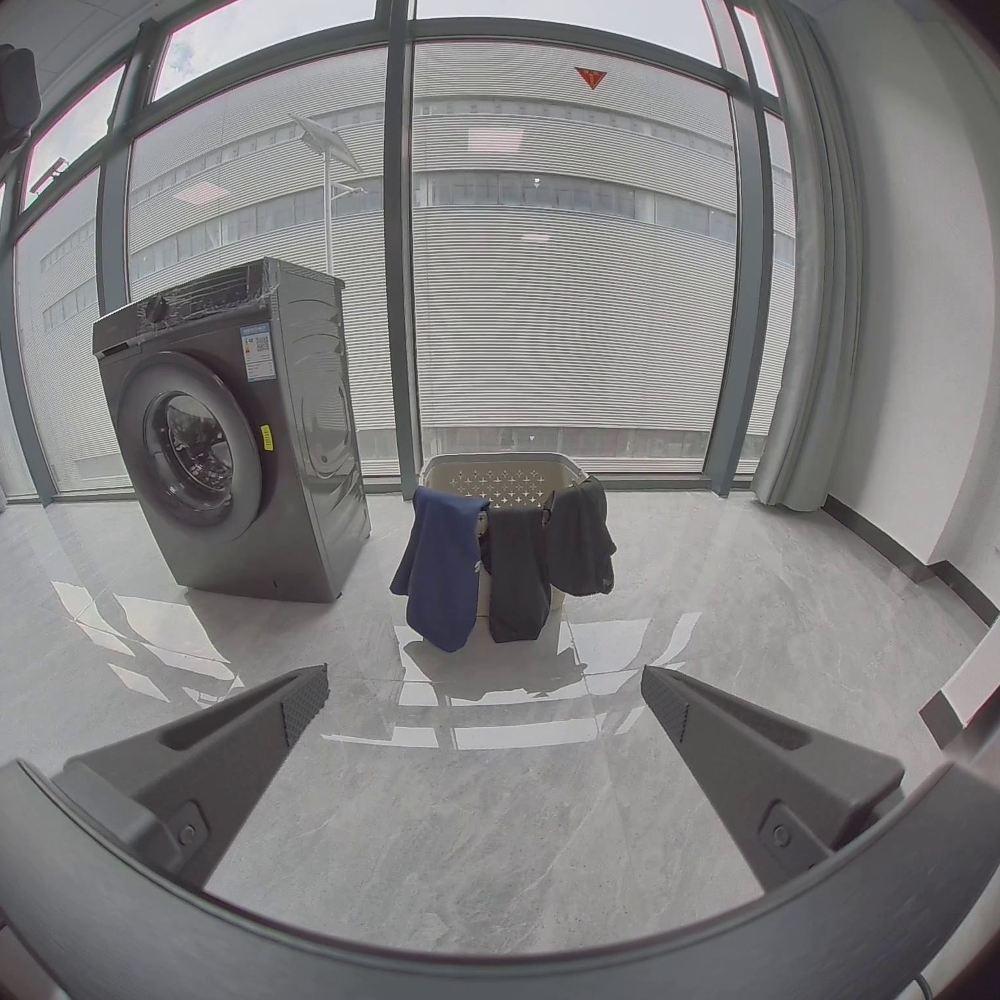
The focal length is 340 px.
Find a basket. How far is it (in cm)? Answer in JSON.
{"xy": [512, 480], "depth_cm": 92.2}
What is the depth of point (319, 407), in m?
0.758
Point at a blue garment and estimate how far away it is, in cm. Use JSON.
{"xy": [438, 574], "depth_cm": 68.0}
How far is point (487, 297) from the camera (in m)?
1.204
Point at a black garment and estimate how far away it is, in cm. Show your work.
Position in the image: (581, 547)
Opposite edges: (545, 539), (609, 534)
Span in the image = sqrt((609 - 545)^2 + (539 - 534)^2) = 64 px
Real span ≈ 13.6 cm
Distance = focal length * real span / span in the image = 340 * 13.6 / 64 = 72.2 cm
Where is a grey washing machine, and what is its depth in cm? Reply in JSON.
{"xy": [225, 373], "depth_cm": 56.8}
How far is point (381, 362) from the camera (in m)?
1.286
